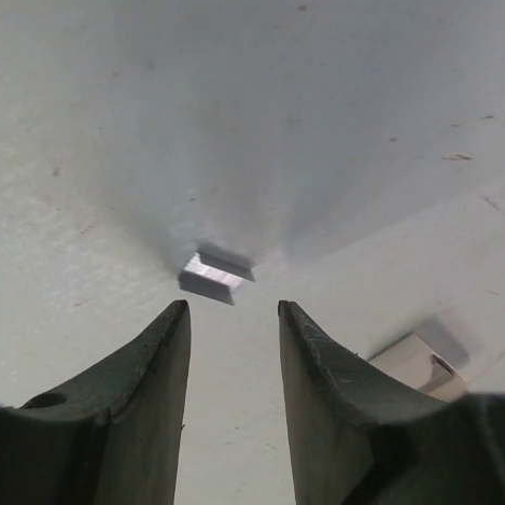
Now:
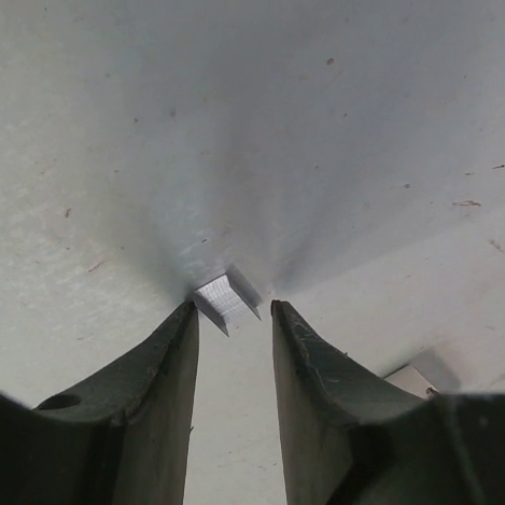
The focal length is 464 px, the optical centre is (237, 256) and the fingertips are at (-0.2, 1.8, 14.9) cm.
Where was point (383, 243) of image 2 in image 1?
[375, 202]
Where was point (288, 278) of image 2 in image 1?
[280, 240]
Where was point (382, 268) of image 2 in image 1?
[376, 228]
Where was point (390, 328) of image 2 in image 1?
[390, 294]
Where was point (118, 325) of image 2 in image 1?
[115, 290]
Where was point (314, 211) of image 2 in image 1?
[301, 167]
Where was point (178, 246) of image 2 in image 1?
[166, 206]
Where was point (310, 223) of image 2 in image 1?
[298, 180]
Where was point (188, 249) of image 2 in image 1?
[178, 209]
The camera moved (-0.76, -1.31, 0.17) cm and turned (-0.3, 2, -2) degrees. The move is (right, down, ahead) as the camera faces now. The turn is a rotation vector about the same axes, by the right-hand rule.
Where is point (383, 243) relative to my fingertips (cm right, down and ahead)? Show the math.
Match in image 1: (375, 202)
Lens distortion: small
Without the rotation = (375, 202) rotated by (0.3, -2, 2) degrees = (359, 205)
Disparity in y = 205 - 243 = -38 px
Pixels from centre = 205 - 256 = -51 px
Depth = (focal length * move down - pixels from centre * move ahead) / disparity = (464 * (-1.31) - (-51) * 0.17) / (-38) = (-607.84 - (-8.67)) / (-38) = -599.17 / (-38) = 15.8 cm
Right of the camera = (x - centre x) * depth / focal length = (383 - 237) * 15.8 / 464 = 5.0 cm
Down from the camera = (y - centre y) * depth / focal length = (243 - 256) * 15.8 / 464 = -0.4 cm
Offset = (right, down, depth) - fingertips = (5.0, -0.4, 15.8) - (-0.2, 1.8, 14.9) = (5.2, -2.2, 0.9) cm
Between the fingers? no
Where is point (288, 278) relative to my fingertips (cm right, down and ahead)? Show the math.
Match in image 1: (280, 240)
Lens distortion: small
Without the rotation = (280, 240) rotated by (0.3, -2, 2) degrees = (264, 239)
Disparity in y = 239 - 278 = -39 px
Pixels from centre = 239 - 256 = -17 px
Depth = (focal length * move down - pixels from centre * move ahead) / disparity = (464 * (-1.31) - (-17) * 0.17) / (-39) = (-607.84 - (-2.89)) / (-39) = -604.95 / (-39) = 15.5 cm
Right of the camera = (x - centre x) * depth / focal length = (288 - 237) * 15.5 / 464 = 1.7 cm
Down from the camera = (y - centre y) * depth / focal length = (278 - 256) * 15.5 / 464 = 0.7 cm
Offset = (right, down, depth) - fingertips = (1.7, 0.7, 15.5) - (-0.2, 1.8, 14.9) = (1.9, -1.1, 0.6) cm
Between the fingers? maybe
